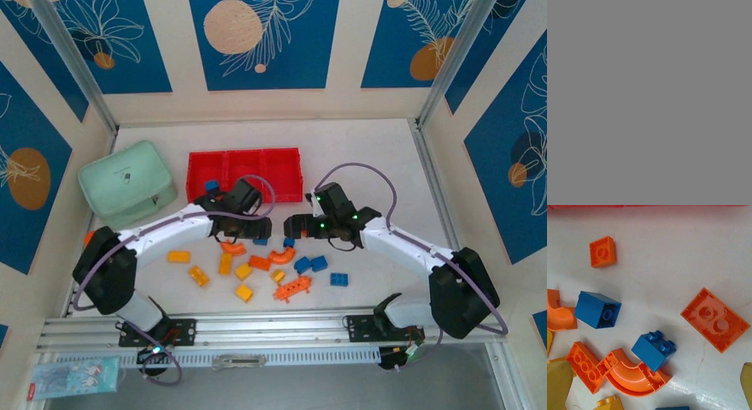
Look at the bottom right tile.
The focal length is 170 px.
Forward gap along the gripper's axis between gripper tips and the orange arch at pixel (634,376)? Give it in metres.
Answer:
0.063 metres
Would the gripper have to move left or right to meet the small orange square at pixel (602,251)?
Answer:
left
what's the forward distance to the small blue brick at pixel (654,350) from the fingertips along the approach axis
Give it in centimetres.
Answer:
5.2 centimetres
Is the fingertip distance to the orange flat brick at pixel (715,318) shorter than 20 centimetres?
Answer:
yes
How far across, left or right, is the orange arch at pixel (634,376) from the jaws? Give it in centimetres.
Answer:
2.4 centimetres left
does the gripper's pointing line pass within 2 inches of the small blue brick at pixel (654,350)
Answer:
yes
